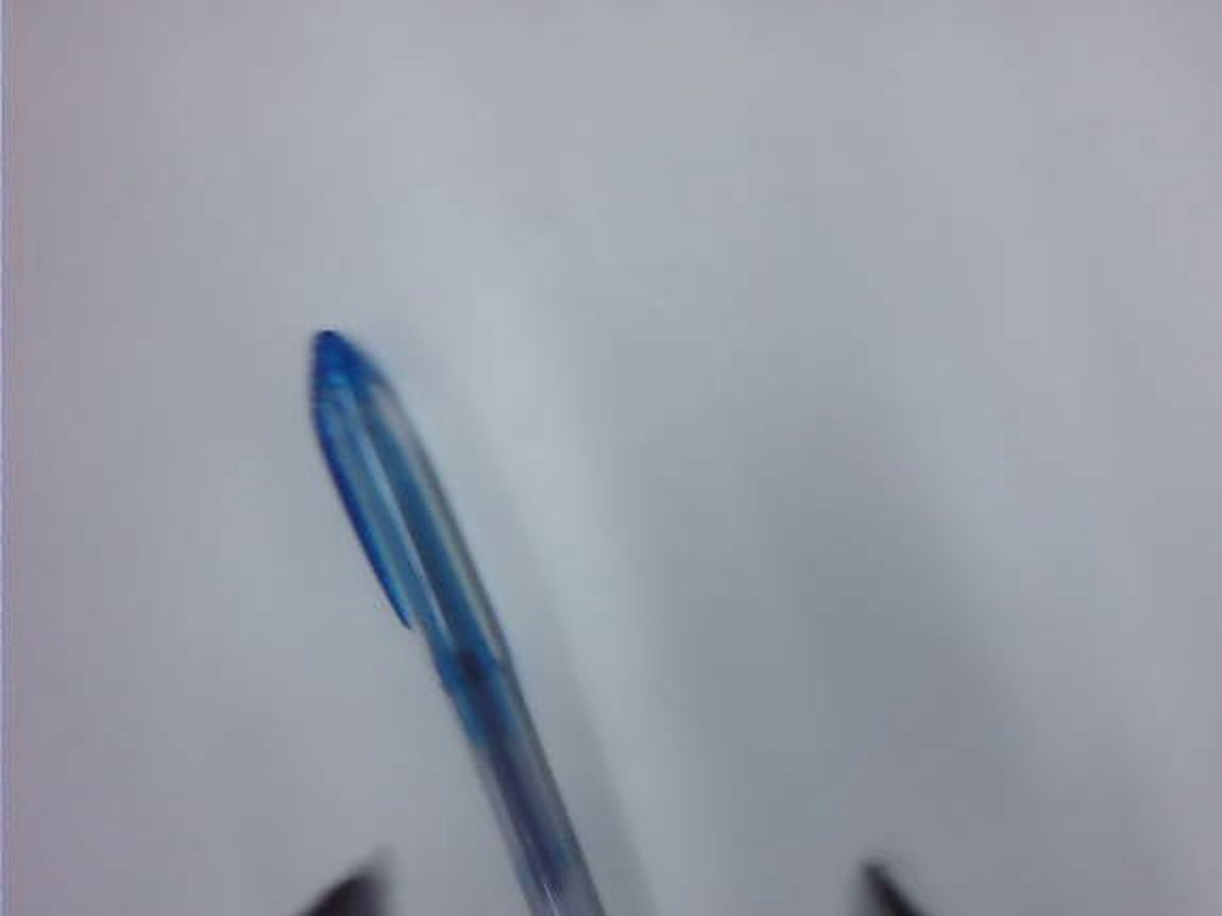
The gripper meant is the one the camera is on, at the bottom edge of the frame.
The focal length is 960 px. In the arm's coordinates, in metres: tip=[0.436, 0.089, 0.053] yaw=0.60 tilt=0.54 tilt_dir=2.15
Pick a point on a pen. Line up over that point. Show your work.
Pen: pixel (375, 455)
Going straight down, the gripper lands at: (644, 693)
Gap right in the picture ≈ -0.051 m
Gap up in the picture ≈ 0.044 m
Picture right, in the arm's axes = (cos(yaw), sin(yaw)) = (cos(0.60), sin(0.60)) = (0.825, 0.565)
Picture up, in the arm's axes = (-sin(yaw), cos(yaw)) = (-0.565, 0.825)
Move = gap right × picture right + gap up × picture up = -0.051 × (0.825, 0.565) + 0.044 × (-0.565, 0.825) = (-0.067, 0.007) m
Goal = tip + move = (0.436, 0.089) + (-0.067, 0.007) = (0.369, 0.096) m
Length of the move = √((-0.067)² + 0.007²) = 0.067 m
Lined up before moving (within 0.02 m)? 0.067 ≥ 0.02, so no
